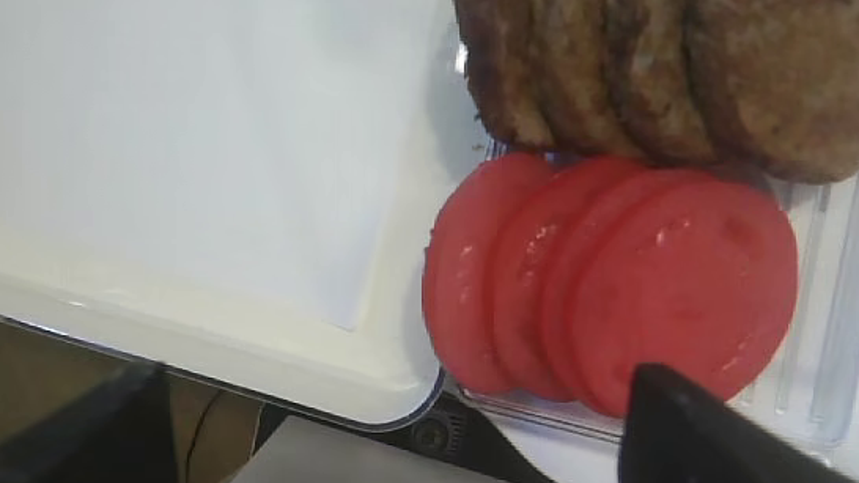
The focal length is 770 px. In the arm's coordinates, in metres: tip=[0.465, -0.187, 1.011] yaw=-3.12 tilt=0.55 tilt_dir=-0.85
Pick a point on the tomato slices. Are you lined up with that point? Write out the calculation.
Tomato slices: pixel (617, 288)
Going straight down, the gripper lands at: (543, 356)
Error right in the image ≈ 0.022 m
Error up in the image ≈ 0.021 m
Image right, in the arm's axes = (cos(yaw), sin(yaw)) = (cos(-3.12), sin(-3.12)) = (-1.000, -0.022)
Image up, in the arm's axes = (-sin(yaw), cos(yaw)) = (0.022, -1.000)
Move = error right × image right + error up × image up = 0.022 × (-1.000, -0.022) + 0.021 × (0.022, -1.000) = (-0.022, -0.021) m
Target = tip + move = (0.465, -0.187) + (-0.022, -0.021) = (0.443, -0.208) m
Length of the move = √((-0.022)² + (-0.021)²) = 0.030 m
Lined up (within 0.02 m)? 0.030 ≥ 0.02, so no
